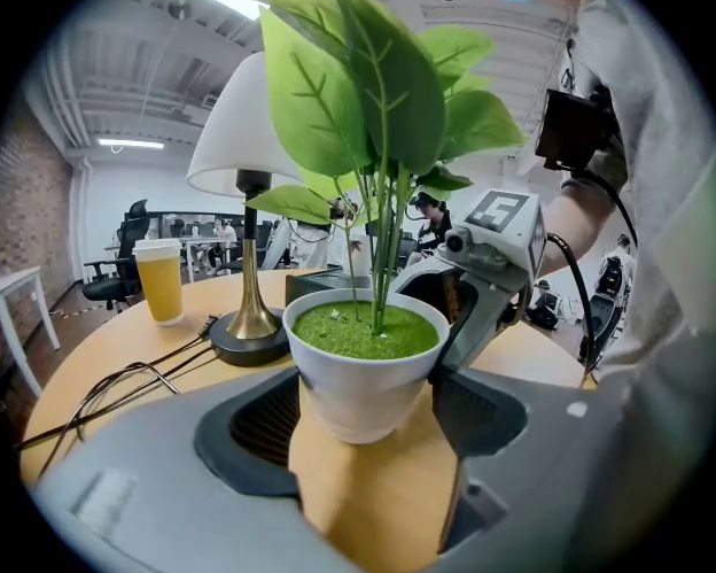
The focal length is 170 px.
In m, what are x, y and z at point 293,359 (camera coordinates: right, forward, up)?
(-0.083, 0.207, -0.095)

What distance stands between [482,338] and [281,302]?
0.38 metres

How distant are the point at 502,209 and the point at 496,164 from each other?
14.385ft

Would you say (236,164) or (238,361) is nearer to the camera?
(236,164)

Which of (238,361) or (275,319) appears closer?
(238,361)

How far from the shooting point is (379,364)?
7.9cm

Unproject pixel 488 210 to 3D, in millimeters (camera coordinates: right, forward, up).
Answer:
(128, 137, 75)

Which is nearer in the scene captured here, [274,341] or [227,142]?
[227,142]

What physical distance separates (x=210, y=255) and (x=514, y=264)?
4.10 metres

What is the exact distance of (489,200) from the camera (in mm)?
140

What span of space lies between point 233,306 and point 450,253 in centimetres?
39.9

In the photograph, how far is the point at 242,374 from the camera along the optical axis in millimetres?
167

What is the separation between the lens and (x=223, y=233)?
2678mm

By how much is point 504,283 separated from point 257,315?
27.2cm

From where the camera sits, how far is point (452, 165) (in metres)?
2.90

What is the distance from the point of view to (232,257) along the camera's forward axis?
277.6cm

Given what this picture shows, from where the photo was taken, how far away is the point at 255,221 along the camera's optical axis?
191 mm

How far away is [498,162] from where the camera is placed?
2.48 metres

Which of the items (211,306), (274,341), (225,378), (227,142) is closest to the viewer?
(227,142)

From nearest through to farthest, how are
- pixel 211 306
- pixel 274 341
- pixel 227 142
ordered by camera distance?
1. pixel 227 142
2. pixel 274 341
3. pixel 211 306

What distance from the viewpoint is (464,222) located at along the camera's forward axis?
153 millimetres

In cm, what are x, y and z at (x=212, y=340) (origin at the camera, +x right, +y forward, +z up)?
(-18.5, 18.0, -6.9)

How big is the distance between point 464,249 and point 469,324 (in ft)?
0.24
